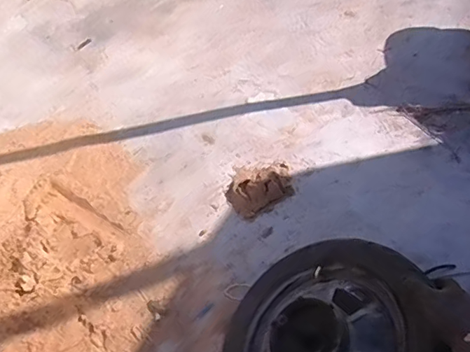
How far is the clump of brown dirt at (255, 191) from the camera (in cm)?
100.5
